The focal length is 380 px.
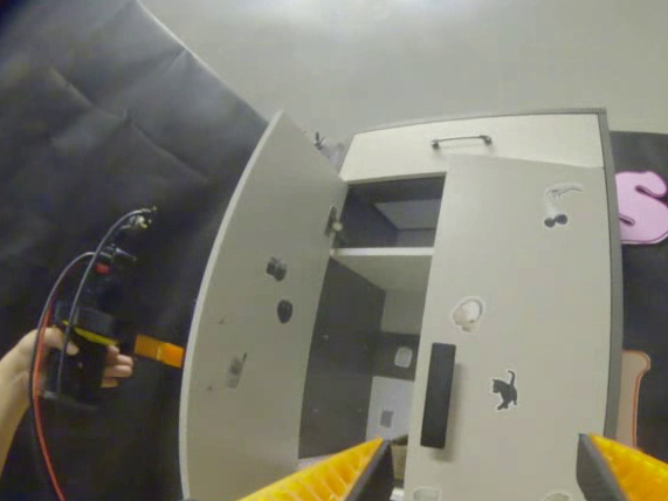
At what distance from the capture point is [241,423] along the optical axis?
48.4 centimetres

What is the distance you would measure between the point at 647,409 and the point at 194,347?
86.1 centimetres

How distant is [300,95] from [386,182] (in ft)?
6.178

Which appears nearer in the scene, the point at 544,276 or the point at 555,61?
the point at 544,276

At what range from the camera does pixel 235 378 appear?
491 mm

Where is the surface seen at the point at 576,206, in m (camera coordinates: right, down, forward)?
(0.336, -0.080, 0.448)

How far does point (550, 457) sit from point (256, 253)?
0.503 metres

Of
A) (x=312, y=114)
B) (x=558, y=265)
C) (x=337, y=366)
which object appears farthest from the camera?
(x=312, y=114)

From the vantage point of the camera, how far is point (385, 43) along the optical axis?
1766 mm

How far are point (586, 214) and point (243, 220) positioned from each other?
488 mm

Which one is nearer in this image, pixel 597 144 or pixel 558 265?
pixel 558 265

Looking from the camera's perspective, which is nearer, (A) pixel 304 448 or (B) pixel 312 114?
(A) pixel 304 448

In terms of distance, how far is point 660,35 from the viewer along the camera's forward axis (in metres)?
1.050

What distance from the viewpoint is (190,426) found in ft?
1.337

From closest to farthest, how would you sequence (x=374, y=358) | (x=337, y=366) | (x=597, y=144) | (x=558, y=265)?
(x=558, y=265) < (x=597, y=144) < (x=337, y=366) < (x=374, y=358)

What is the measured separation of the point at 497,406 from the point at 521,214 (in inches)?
11.94

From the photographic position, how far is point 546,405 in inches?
14.32

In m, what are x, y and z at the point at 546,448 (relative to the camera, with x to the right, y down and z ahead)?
(0.237, 0.277, 0.339)

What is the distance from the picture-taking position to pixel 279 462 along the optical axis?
0.529 m

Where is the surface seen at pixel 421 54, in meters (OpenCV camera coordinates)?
(0.360, -1.221, 1.771)

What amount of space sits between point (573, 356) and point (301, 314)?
43.0 cm

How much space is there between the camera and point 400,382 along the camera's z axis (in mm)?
801

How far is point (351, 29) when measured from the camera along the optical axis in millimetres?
1729
